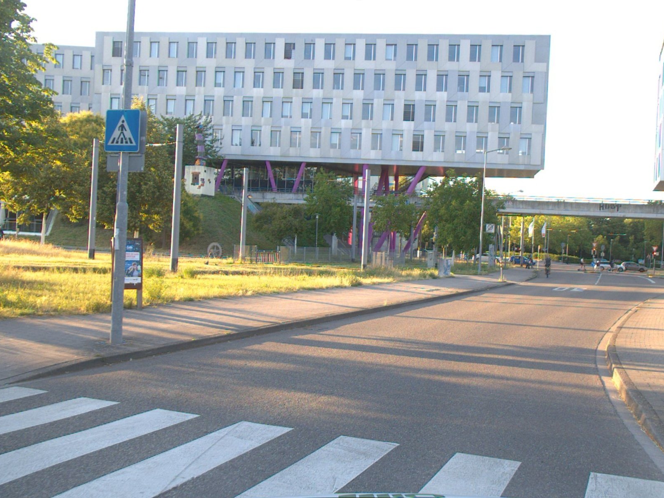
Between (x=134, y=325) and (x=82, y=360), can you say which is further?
(x=134, y=325)

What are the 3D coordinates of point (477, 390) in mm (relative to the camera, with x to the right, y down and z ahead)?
(1630, 1505, 7435)

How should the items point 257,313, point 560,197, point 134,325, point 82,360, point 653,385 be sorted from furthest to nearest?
point 560,197 > point 257,313 > point 134,325 > point 82,360 > point 653,385

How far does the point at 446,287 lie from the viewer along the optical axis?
1077 inches

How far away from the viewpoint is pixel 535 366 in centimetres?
913

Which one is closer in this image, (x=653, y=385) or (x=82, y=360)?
(x=653, y=385)

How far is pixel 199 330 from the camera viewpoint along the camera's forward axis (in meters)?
11.2

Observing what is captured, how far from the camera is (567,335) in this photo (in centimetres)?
1288

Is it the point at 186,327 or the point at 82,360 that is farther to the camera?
the point at 186,327

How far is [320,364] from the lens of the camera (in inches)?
355

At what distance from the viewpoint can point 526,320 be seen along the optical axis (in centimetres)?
1560

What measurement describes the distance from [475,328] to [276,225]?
1876 inches

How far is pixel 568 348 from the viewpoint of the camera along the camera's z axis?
11.0 metres

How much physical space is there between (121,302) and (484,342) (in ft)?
23.6

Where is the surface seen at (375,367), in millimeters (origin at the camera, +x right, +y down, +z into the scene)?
(576, 1487, 8804)

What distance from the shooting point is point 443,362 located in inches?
370

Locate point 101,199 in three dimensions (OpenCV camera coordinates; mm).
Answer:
(-15467, -3175, 45589)

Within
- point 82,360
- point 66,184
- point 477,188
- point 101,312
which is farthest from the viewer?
point 477,188

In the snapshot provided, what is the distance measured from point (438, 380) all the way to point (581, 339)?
549cm

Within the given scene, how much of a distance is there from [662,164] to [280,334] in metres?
74.6

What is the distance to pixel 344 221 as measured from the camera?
2585 inches

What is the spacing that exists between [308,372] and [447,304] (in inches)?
484

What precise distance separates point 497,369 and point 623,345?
310 centimetres
